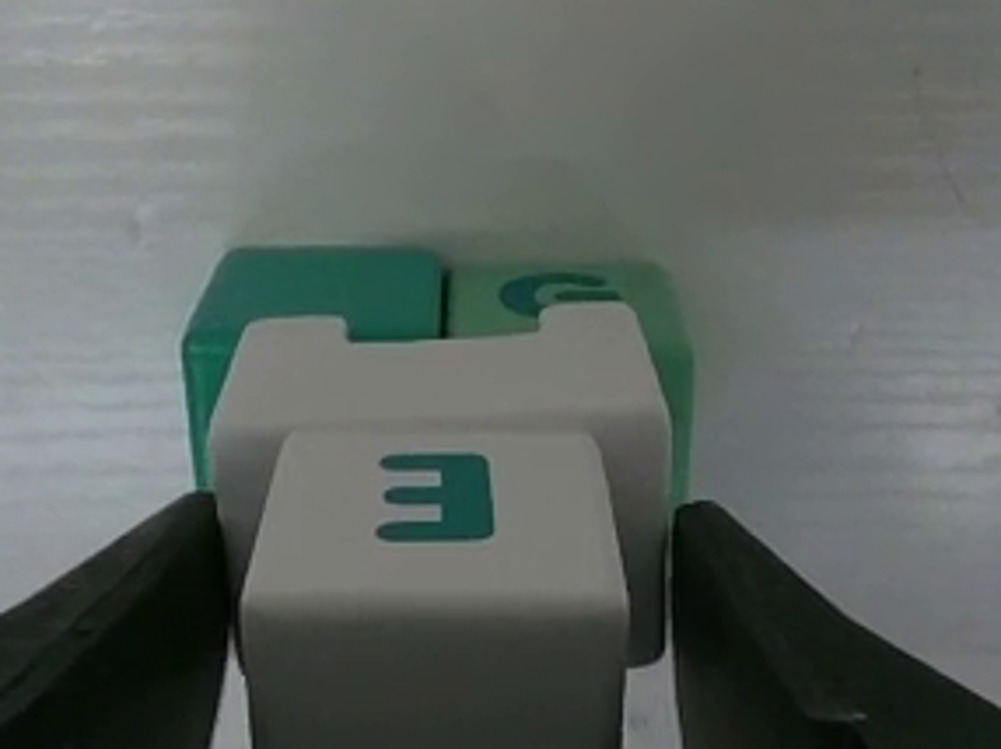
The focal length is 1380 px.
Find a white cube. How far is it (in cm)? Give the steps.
Position in the image: (435, 621)
Endpoints: (243, 660), (625, 654)
Size in the image = sqrt((625 - 243)^2 + (660 - 654)^2) = 382 px
Real size ≈ 2.9 cm
Depth = focal length * real size / size in the image = 1380 * 2.9 / 382 = 10.5 cm
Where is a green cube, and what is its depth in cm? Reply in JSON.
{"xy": [505, 295], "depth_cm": 17.8}
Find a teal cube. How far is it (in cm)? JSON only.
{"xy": [386, 295], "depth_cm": 17.1}
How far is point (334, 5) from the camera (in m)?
0.172
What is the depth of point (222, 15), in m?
0.172
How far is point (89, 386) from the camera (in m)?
0.192
